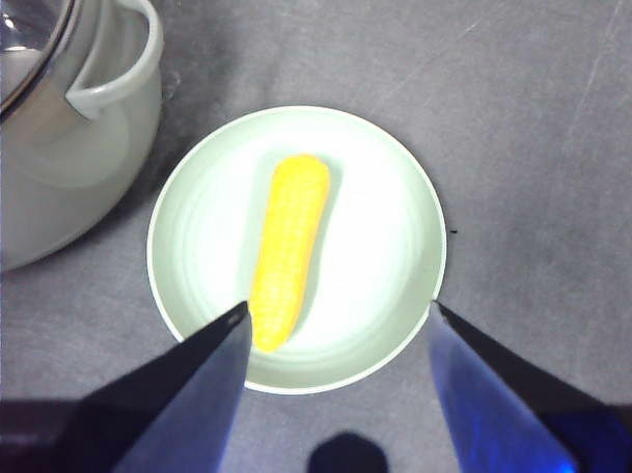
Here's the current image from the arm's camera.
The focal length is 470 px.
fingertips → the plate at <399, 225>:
21.0 centimetres
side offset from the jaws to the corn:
3.3 centimetres left
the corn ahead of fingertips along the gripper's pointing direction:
15.5 centimetres
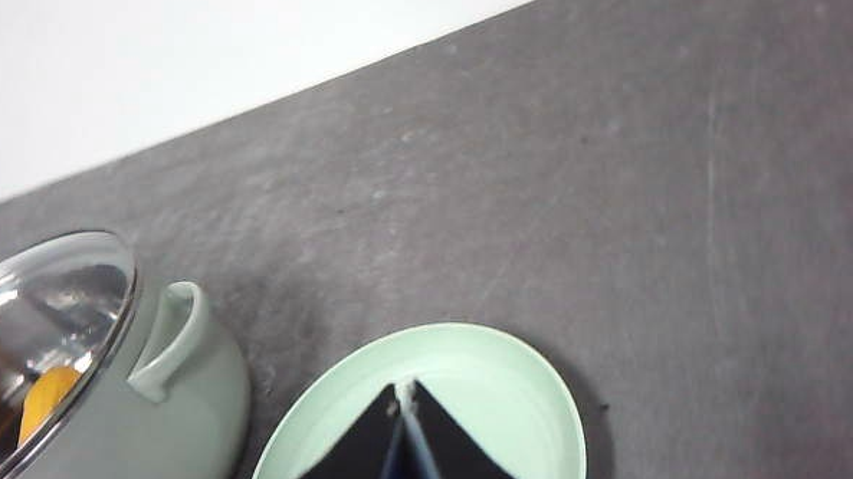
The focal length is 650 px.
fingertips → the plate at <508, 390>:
25.0 centimetres
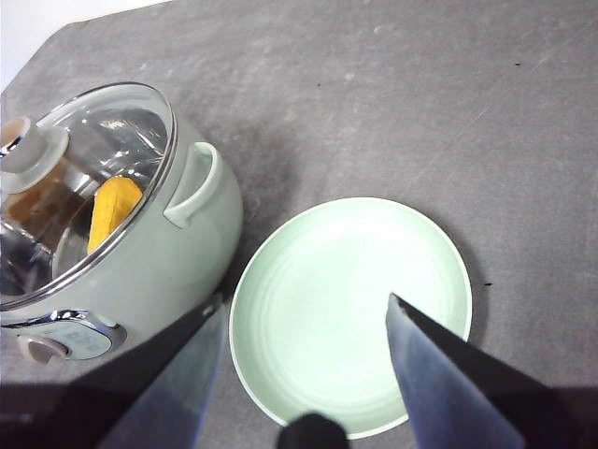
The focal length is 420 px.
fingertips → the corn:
33.1 centimetres
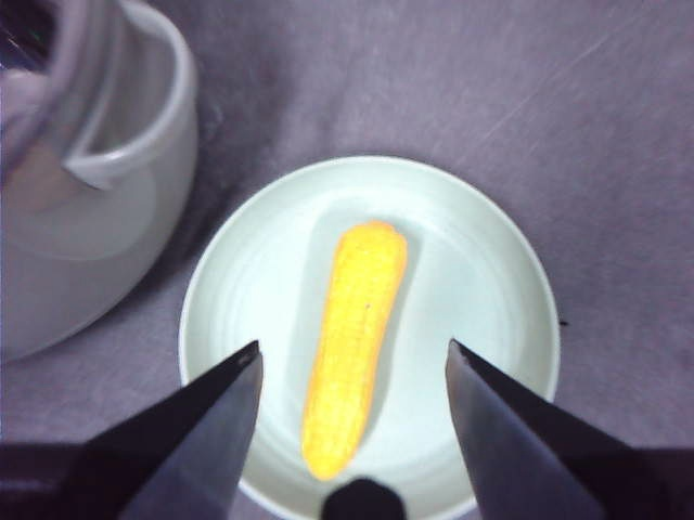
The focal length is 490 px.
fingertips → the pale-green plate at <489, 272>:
16.5 centimetres
